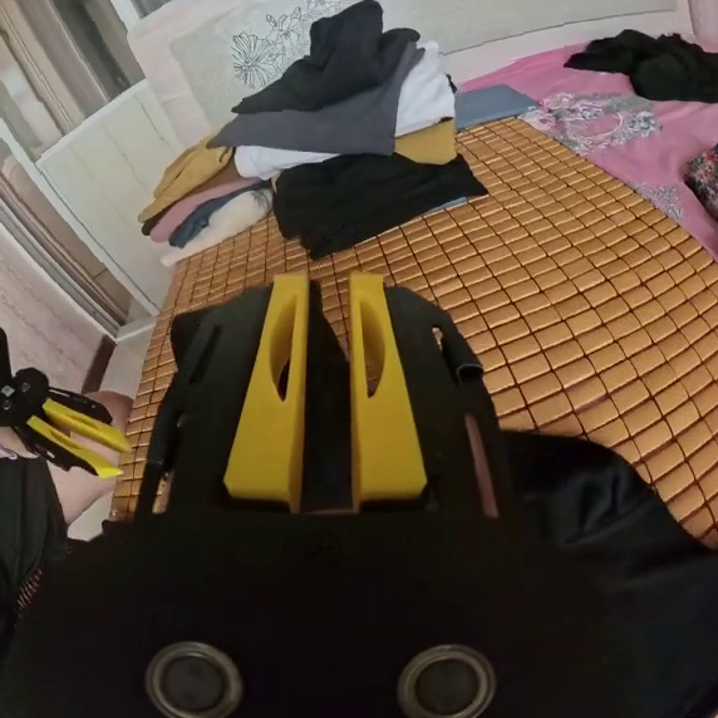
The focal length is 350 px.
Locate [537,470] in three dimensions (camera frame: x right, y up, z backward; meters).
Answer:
(0.148, -0.097, -0.273)

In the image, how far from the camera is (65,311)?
1.228m

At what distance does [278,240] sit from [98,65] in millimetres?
2575

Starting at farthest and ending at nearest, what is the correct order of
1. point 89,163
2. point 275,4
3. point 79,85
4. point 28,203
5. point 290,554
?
point 79,85, point 28,203, point 89,163, point 275,4, point 290,554

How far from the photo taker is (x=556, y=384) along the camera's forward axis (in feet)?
1.035

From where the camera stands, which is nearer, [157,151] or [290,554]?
[290,554]

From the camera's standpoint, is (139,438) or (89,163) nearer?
(139,438)

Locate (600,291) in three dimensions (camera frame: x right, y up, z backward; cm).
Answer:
(27.4, 6.0, -34.4)

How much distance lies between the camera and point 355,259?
1.662 ft

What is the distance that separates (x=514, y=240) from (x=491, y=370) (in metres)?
0.195

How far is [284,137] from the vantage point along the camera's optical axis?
42.9 centimetres

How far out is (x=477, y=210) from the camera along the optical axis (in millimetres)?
476

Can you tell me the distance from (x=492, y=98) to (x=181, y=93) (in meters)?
0.806

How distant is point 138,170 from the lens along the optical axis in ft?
3.015

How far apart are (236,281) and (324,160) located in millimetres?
256

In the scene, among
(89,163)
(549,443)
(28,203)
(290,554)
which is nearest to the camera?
(290,554)

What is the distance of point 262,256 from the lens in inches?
22.98

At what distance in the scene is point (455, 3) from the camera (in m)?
0.571

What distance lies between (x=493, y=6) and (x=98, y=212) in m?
1.495

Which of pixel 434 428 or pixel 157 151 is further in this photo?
pixel 157 151

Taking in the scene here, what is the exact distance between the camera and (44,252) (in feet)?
3.641

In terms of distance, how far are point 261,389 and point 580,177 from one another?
592 millimetres

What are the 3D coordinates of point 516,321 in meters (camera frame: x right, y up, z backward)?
(0.171, 0.034, -0.363)
